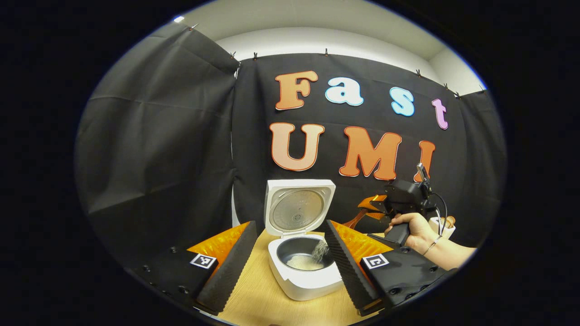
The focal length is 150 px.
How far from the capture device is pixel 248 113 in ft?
2.722

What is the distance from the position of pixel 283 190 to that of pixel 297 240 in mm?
227

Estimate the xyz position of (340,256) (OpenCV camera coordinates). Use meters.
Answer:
(0.038, 0.078, 0.083)

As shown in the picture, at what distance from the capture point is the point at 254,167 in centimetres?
89.0

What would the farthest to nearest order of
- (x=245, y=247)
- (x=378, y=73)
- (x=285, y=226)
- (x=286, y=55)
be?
(x=286, y=55) > (x=378, y=73) > (x=285, y=226) > (x=245, y=247)

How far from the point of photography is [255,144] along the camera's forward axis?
0.861 metres

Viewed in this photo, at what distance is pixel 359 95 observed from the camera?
2.186 ft

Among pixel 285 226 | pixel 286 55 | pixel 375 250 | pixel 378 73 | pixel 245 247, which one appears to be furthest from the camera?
pixel 286 55

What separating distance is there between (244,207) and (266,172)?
346 mm

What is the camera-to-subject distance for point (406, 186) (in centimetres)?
17.6

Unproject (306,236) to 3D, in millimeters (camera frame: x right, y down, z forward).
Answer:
(51, 269, 425)

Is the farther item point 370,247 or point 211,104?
point 211,104

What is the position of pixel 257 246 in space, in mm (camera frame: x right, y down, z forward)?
(-147, 413, 537)

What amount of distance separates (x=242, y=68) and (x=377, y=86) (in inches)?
36.45

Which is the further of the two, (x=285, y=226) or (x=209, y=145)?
(x=209, y=145)

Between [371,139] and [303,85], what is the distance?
1.718ft

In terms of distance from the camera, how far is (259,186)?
0.911m

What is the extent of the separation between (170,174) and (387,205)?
29.10 inches

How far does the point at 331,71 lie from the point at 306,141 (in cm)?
53.7

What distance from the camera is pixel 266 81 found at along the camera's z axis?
779 mm

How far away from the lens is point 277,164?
0.819 metres

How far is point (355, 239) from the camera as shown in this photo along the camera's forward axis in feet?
0.311

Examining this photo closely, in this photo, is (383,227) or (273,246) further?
(383,227)
